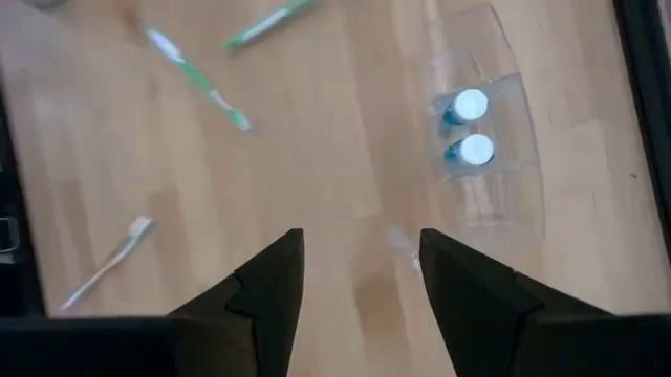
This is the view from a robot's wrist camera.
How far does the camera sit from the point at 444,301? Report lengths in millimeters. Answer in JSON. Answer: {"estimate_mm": 89}
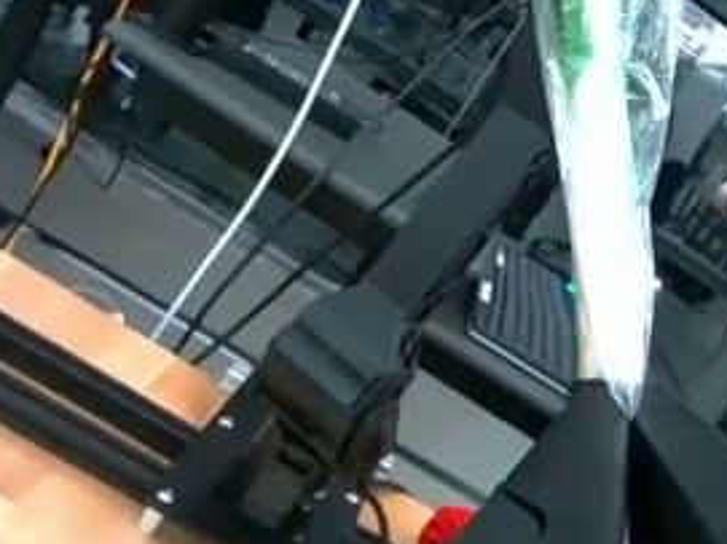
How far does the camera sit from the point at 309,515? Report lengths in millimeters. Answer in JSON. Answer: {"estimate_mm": 605}
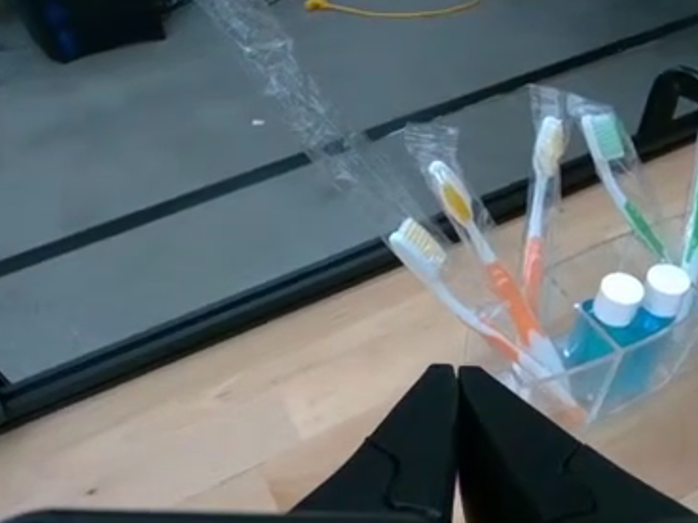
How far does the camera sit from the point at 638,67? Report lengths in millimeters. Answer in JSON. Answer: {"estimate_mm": 2306}
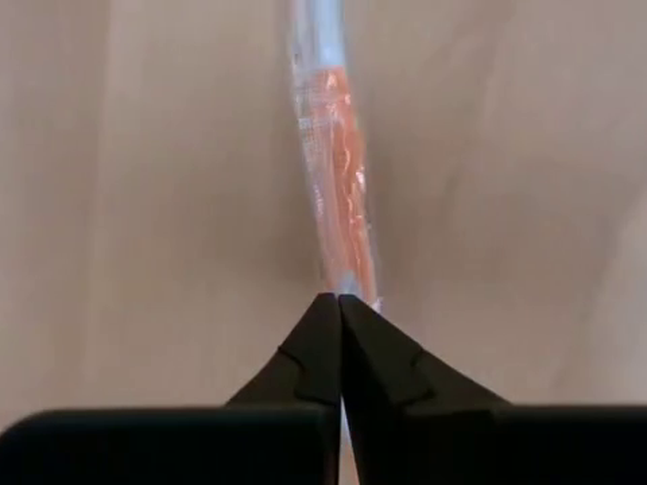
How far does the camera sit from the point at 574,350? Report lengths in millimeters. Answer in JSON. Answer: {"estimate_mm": 131}
